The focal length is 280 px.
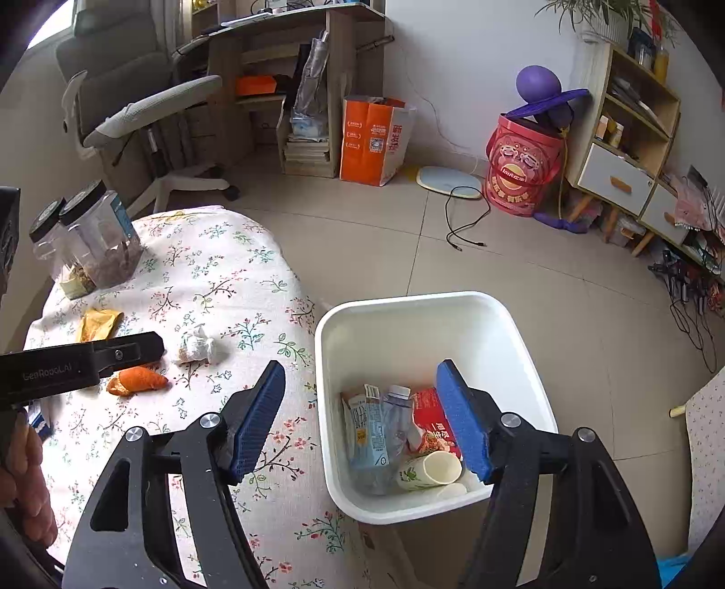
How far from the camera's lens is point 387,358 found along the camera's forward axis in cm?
35.0

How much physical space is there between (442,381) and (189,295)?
31.9 centimetres

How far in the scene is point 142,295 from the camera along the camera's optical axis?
0.961ft

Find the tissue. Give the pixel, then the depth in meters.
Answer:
(197, 347), 0.240 meters

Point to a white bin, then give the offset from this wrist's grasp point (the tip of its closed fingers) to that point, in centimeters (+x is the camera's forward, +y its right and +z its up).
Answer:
(403, 299), offset (17.7, 4.5, 3.3)

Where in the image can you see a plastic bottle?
(399, 417)

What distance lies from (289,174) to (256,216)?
1.019 ft

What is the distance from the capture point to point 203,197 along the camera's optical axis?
0.935 metres

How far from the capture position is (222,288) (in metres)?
0.309

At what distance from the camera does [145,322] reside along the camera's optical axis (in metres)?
0.281

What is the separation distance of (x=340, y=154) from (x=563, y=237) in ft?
3.074

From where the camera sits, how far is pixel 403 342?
1.106ft

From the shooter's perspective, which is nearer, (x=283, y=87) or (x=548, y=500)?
(x=548, y=500)

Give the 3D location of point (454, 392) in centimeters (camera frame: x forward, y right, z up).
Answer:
(9.6, 3.4, -3.6)

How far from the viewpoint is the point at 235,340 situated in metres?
0.271

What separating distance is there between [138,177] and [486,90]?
5.040 ft

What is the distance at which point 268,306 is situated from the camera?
0.982 ft

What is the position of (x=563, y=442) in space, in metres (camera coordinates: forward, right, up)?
(0.061, 0.063, -0.046)

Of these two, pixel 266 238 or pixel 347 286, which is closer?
pixel 266 238

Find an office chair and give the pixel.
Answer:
[136, 113]

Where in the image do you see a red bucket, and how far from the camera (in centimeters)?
(521,168), 78.5 centimeters

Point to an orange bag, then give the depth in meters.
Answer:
(372, 141), 0.879 meters
